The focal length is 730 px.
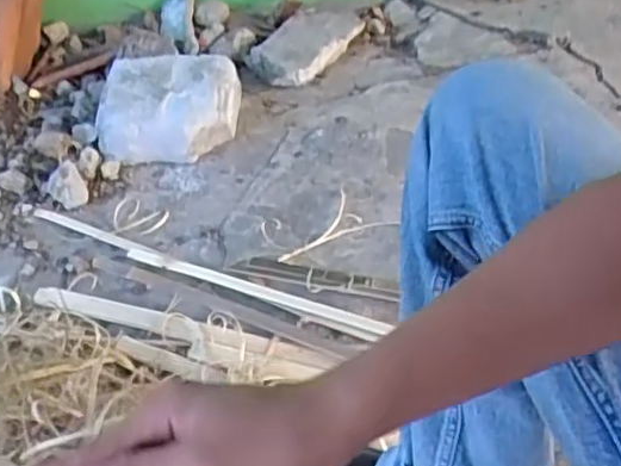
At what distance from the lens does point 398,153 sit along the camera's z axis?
1202 millimetres

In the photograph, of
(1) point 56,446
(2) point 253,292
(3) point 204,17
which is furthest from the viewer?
(3) point 204,17

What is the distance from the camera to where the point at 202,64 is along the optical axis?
1.304 metres

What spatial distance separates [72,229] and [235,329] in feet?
1.275

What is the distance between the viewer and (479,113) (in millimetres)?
491

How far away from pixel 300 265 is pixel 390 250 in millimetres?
128

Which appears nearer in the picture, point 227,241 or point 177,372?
point 177,372

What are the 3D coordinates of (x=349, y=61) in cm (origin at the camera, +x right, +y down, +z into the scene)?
(7.8, -34.3, 144.0)

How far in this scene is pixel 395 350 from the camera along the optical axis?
358 mm

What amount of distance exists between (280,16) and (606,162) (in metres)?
1.143

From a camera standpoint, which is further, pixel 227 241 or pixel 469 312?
pixel 227 241

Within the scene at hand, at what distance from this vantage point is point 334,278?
1012 millimetres

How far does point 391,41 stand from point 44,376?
3.227ft

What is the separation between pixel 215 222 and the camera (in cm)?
116.1

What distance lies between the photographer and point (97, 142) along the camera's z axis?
129.0 centimetres

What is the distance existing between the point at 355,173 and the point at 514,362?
32.03 inches

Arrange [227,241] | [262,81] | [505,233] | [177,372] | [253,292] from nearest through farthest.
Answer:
[505,233] < [177,372] < [253,292] < [227,241] < [262,81]

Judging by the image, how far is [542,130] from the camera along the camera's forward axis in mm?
478

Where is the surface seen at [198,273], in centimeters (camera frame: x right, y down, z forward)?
(-16.0, 5.7, 104.5)

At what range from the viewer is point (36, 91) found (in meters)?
1.398

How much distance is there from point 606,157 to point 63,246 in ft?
2.907

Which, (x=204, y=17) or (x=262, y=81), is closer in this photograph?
(x=262, y=81)

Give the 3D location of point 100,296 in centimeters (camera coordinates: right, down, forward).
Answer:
(-29.6, 8.8, 103.1)
